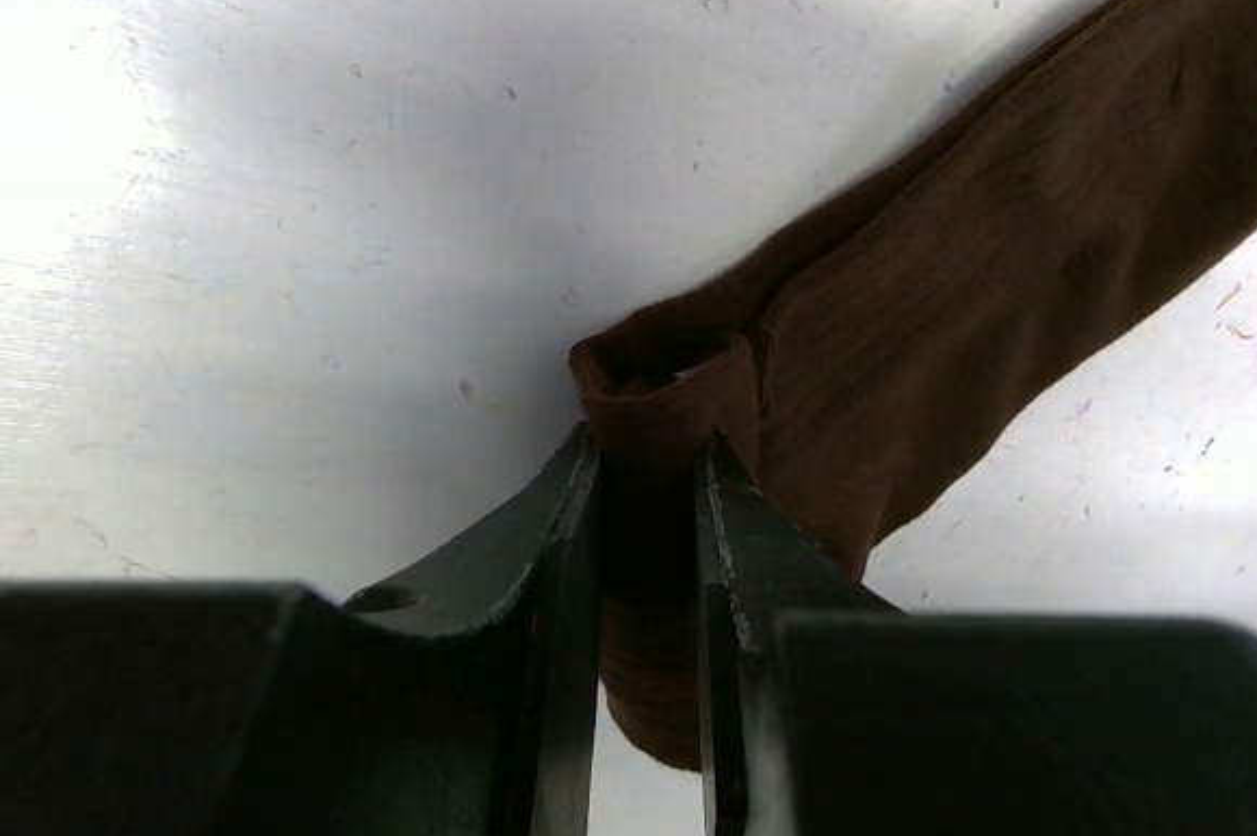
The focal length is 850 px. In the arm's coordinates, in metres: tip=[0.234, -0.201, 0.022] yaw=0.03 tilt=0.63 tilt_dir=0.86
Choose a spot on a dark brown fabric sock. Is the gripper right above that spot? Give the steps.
Dark brown fabric sock: at (878, 338)
Spot straight below the gripper: (656, 444)
Error right in the image ~ 0.053 m
Error up in the image ~ 0.006 m
Image right, in the arm's axes = (cos(yaw), sin(yaw)) = (cos(0.03), sin(0.03)) = (1.000, 0.030)
Image up, in the arm's axes = (-sin(yaw), cos(yaw)) = (-0.030, 1.000)
Move = error right * image right + error up * image up = 0.053 * (1.000, 0.030) + 0.006 * (-0.030, 1.000) = (0.053, 0.008) m
New position = tip + move = (0.234, -0.201) + (0.053, 0.008) = (0.287, -0.193) m
Distance to move = sqrt(0.053**2 + 0.008**2) = 0.054 m
Lined up (within 0.02 m)? 0.054 >= 0.02, so no
